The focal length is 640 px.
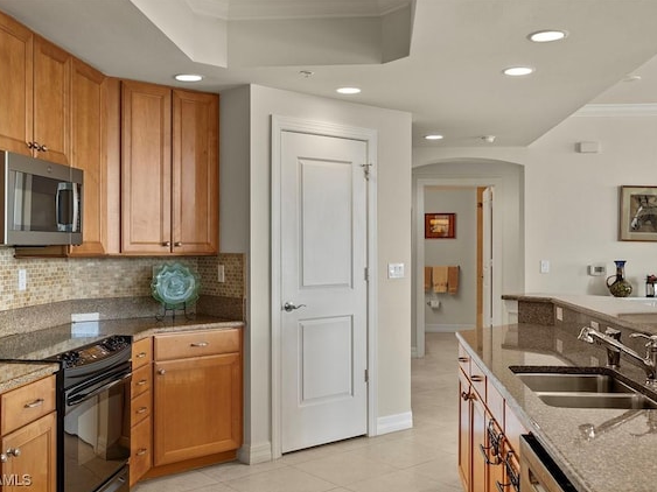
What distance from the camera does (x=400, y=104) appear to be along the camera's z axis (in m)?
4.39

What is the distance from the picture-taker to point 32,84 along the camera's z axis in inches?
115

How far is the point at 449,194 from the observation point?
398 inches

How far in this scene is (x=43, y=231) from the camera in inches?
113

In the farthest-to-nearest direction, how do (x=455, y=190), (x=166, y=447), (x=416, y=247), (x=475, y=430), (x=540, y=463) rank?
(x=455, y=190), (x=416, y=247), (x=166, y=447), (x=475, y=430), (x=540, y=463)

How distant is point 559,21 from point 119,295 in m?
2.95

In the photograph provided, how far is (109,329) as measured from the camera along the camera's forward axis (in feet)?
11.5

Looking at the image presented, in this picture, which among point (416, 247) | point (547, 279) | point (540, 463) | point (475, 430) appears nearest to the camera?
point (540, 463)

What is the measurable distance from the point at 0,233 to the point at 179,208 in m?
1.43

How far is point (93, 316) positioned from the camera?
3.84 metres

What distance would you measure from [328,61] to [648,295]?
424 cm

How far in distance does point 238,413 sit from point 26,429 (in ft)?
5.62

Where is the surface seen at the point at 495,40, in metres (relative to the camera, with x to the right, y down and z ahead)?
(0.78, -0.97, 3.00)

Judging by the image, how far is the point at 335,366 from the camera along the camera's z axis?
4271 mm

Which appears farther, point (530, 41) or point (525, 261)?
point (525, 261)

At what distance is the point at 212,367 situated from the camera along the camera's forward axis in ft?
12.4

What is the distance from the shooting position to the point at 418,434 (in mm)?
4521

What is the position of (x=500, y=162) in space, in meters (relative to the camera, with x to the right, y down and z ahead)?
(1.85, -0.90, 6.87)

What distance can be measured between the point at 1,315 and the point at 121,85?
1508mm

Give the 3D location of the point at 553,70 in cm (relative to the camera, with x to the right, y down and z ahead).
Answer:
(125, -97, 354)

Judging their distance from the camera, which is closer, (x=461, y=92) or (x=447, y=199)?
(x=461, y=92)

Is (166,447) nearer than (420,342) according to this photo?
Yes

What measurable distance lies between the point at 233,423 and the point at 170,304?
2.74 ft
